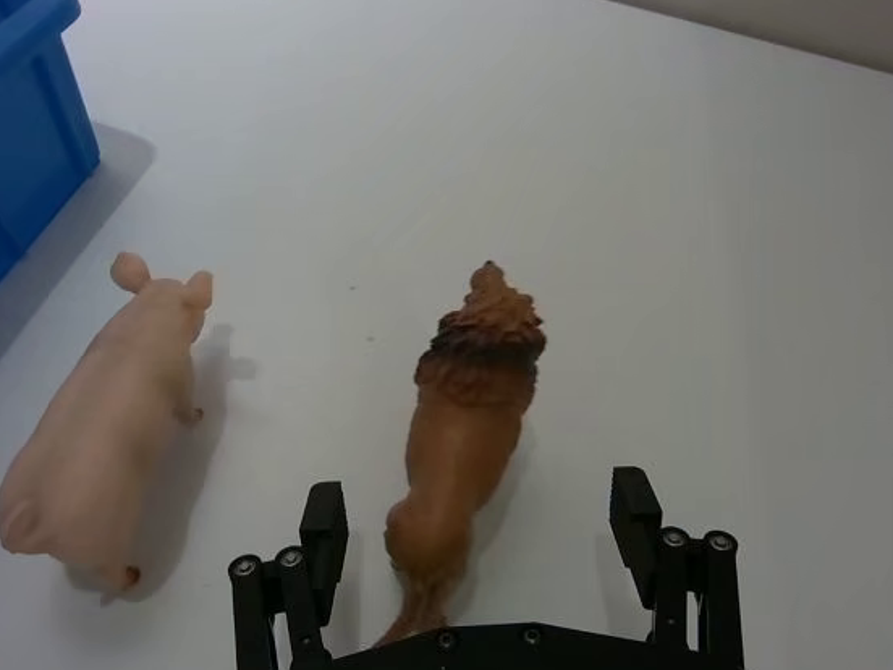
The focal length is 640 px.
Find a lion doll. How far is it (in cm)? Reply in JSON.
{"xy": [466, 429], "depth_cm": 16.6}
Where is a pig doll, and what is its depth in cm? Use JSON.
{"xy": [99, 429], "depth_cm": 15.5}
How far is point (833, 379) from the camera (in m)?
0.265
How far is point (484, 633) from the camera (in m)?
0.111
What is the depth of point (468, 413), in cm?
16.7
